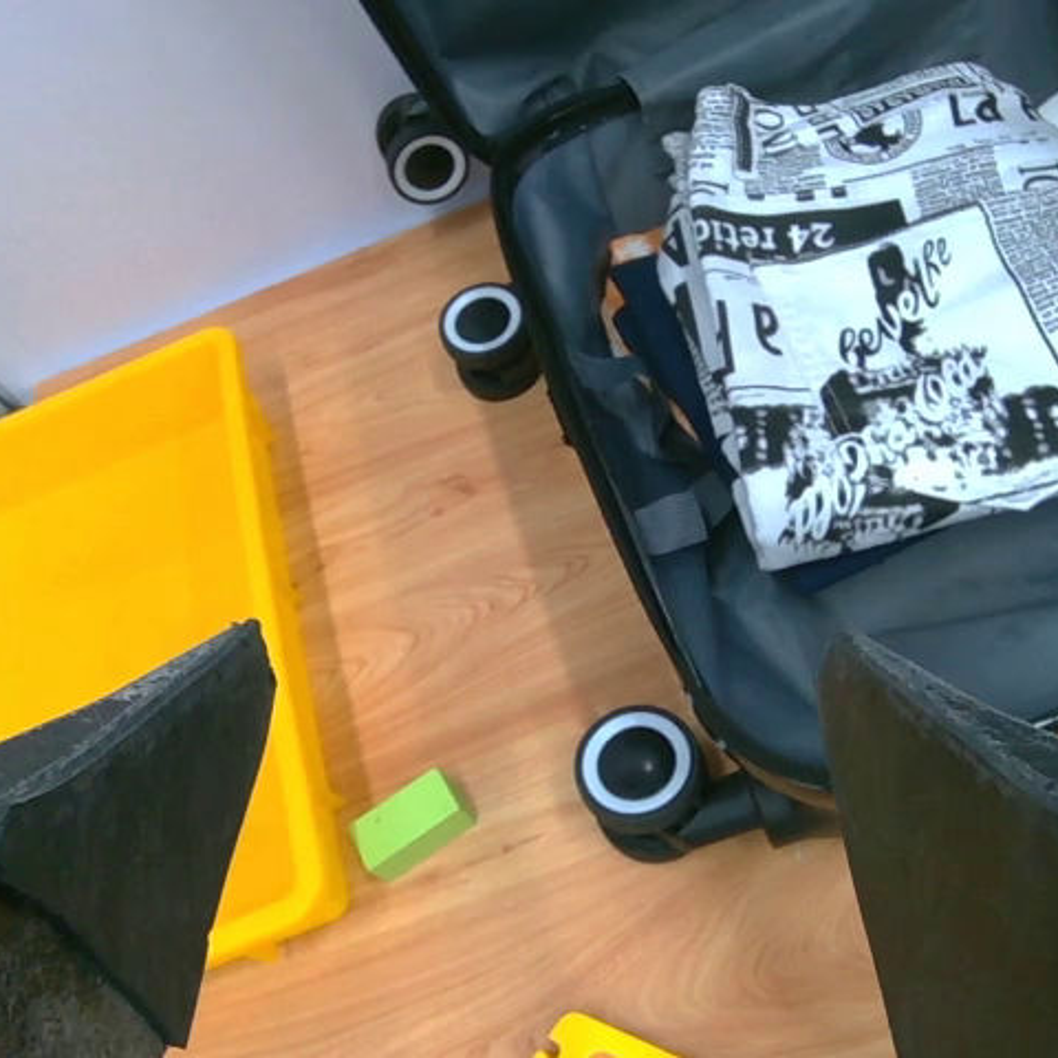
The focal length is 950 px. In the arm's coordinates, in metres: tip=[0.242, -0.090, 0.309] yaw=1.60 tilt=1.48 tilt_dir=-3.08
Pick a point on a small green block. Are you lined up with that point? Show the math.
Small green block: at (422, 816)
Where the gripper would land if lowered straight down: (740, 966)
Offset right in the picture ≈ -0.133 m
Offset up in the picture ≈ 0.063 m
Picture right, in the arm's axes = (cos(yaw), sin(yaw)) = (cos(1.60), sin(1.60)) = (-0.029, 1.000)
Picture up, in the arm's axes = (-sin(yaw), cos(yaw)) = (-1.000, -0.029)
Move = offset right × picture right + offset up × picture up = -0.133 × (-0.029, 1.000) + 0.063 × (-1.000, -0.029) = (-0.059, -0.135) m
Target = tip + move = (0.242, -0.090) + (-0.059, -0.135) = (0.183, -0.225) m
Distance to move = √((-0.059)² + (-0.135)²) = 0.147 m
Lined up (within 0.02 m)? 0.147 ≥ 0.02, so no
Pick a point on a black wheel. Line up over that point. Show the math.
Black wheel: at (635, 759)
Where the gripper would land if lowered straight down: (740, 966)
Offset right in the picture ≈ -0.031 m
Offset up in the picture ≈ 0.072 m
Picture right, in the arm's axes = (cos(yaw), sin(yaw)) = (cos(1.60), sin(1.60)) = (-0.029, 1.000)
Picture up, in the arm's axes = (-sin(yaw), cos(yaw)) = (-1.000, -0.029)
Move = offset right × picture right + offset up × picture up = -0.031 × (-0.029, 1.000) + 0.072 × (-1.000, -0.029) = (-0.071, -0.033) m
Target = tip + move = (0.242, -0.090) + (-0.071, -0.033) = (0.171, -0.123) m
Distance to move = √((-0.071)² + (-0.033)²) = 0.078 m
Lined up before moving (within 0.02 m)? 0.078 ≥ 0.02, so no
